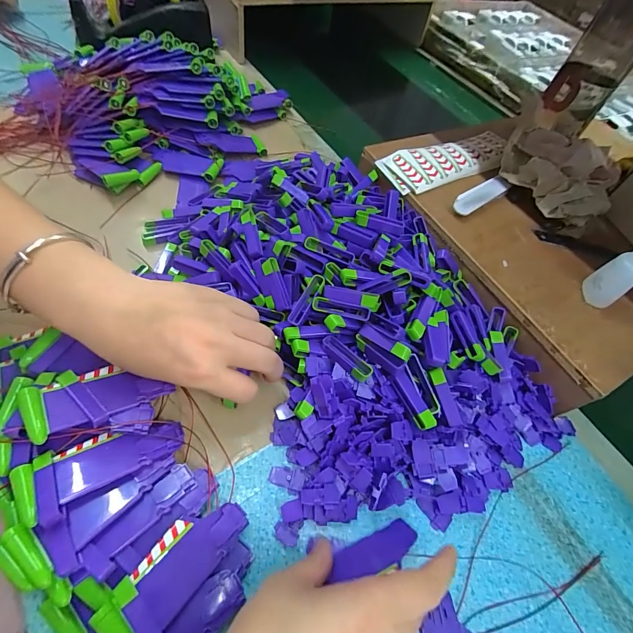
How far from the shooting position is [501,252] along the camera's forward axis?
0.352 m

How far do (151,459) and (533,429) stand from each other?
310 millimetres

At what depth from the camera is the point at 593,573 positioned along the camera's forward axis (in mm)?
258

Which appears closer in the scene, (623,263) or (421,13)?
(623,263)

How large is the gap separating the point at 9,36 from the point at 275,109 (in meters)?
0.429

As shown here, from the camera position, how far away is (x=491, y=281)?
0.328 m

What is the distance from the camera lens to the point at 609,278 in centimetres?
31.1

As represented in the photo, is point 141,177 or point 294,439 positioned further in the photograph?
point 141,177

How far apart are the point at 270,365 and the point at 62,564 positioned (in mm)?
159

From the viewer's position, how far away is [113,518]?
219 mm

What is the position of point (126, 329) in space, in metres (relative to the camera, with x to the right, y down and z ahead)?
(-0.118, 0.008, 0.216)

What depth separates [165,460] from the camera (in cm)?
24.2

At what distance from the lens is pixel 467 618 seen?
0.764 ft

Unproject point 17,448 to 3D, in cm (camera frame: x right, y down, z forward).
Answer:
(-19.1, 8.4, 22.2)

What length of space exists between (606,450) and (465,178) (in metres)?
0.313

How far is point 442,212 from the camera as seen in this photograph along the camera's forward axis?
369mm

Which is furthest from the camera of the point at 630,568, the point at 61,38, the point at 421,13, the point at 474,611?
the point at 421,13

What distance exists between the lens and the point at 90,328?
215 millimetres

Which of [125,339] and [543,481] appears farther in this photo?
[543,481]

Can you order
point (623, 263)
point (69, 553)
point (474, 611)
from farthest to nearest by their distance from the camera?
point (623, 263) > point (474, 611) > point (69, 553)

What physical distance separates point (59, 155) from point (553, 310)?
1.833ft

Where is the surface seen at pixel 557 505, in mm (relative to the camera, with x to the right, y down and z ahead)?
(195, 153, 281)

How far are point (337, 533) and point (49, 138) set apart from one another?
1.716 feet
